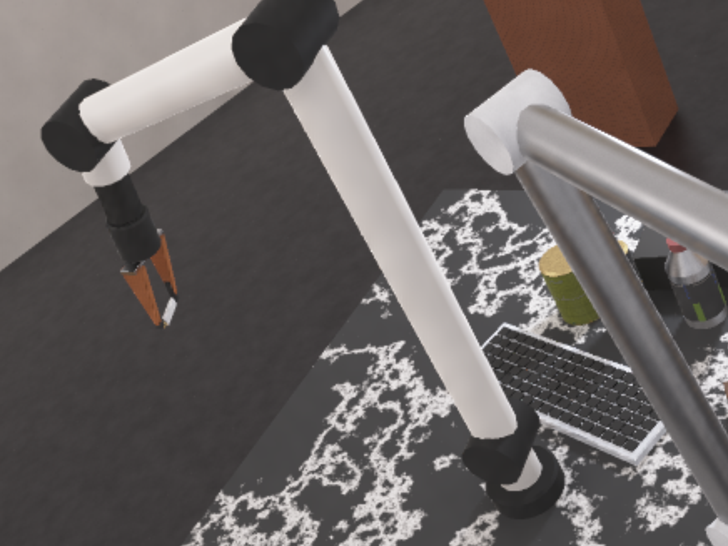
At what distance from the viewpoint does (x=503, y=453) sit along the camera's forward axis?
4.674 ft

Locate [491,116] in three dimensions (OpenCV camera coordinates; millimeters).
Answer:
(111, -137, 1005)

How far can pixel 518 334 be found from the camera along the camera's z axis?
175.6 centimetres

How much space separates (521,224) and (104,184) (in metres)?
0.829

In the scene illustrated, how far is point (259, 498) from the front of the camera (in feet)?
5.778

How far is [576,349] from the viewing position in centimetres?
167.6

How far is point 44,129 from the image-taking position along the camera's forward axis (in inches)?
53.52

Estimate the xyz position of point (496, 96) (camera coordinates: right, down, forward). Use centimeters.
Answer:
(11.7, -15.7, 102.2)

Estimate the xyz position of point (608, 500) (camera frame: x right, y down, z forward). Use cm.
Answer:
(31.0, 28.8, 146.4)

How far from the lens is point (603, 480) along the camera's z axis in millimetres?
1492

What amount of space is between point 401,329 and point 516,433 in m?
0.501

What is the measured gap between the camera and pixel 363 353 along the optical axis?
6.295 feet

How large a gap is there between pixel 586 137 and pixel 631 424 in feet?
2.213

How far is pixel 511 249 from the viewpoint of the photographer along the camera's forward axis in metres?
1.951

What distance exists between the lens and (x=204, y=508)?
2856 millimetres

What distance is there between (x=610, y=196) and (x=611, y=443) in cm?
67.0
